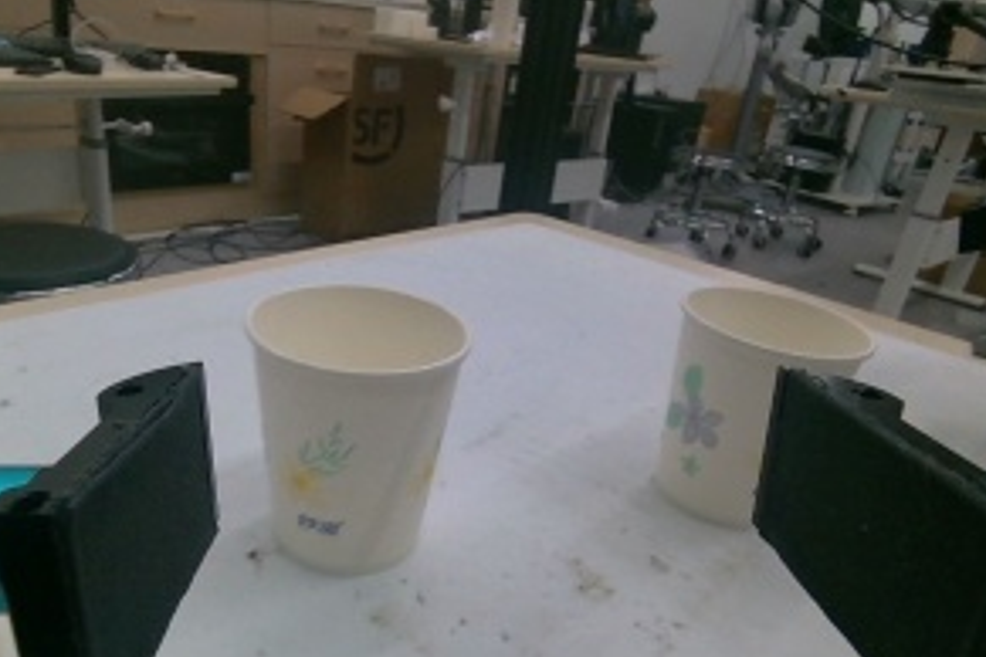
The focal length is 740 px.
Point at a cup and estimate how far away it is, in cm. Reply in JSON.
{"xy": [364, 347], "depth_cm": 26.4}
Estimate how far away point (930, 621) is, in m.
0.073
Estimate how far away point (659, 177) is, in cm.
377.8
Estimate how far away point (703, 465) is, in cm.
28.8
